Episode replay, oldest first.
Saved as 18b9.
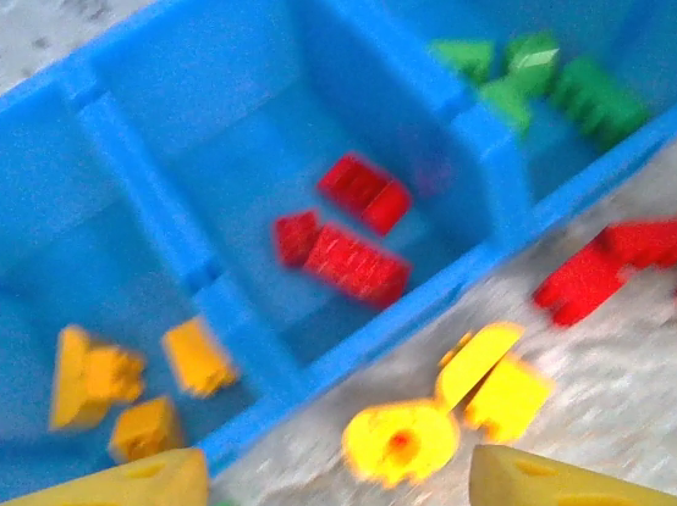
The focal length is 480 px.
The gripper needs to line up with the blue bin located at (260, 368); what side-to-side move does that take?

3.6 centimetres left.

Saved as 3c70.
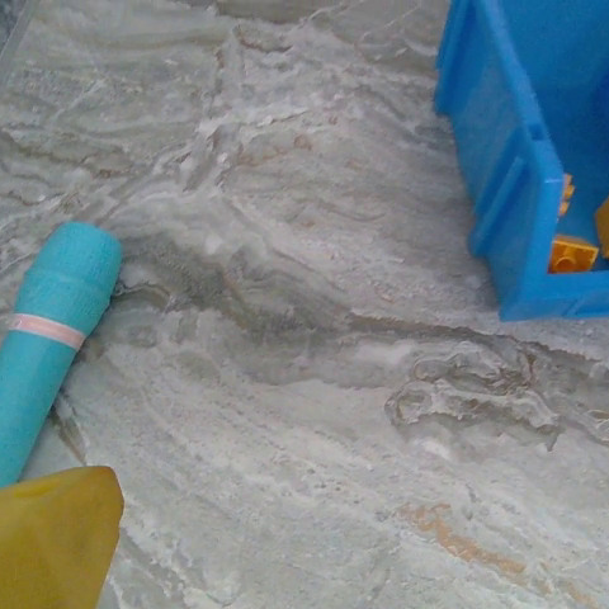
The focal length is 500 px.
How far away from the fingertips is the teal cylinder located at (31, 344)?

23.7 centimetres.

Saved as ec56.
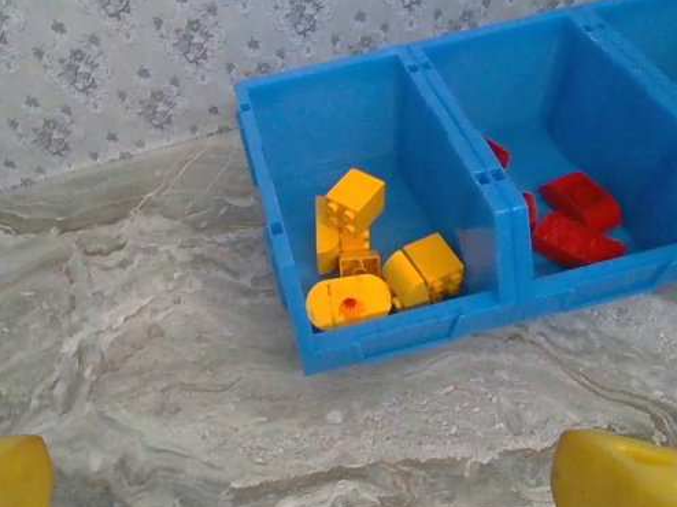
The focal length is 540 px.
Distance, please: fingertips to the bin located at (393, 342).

29.1 centimetres.

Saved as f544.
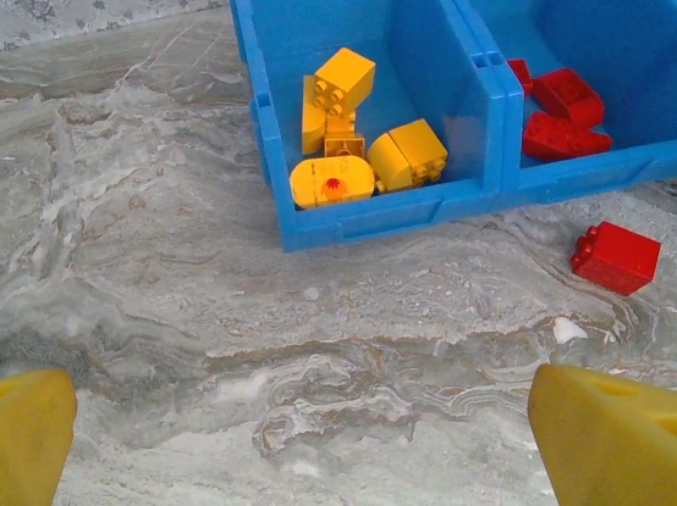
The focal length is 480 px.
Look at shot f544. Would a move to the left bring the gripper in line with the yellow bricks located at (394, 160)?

No.

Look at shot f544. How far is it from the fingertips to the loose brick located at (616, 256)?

31.6 centimetres.

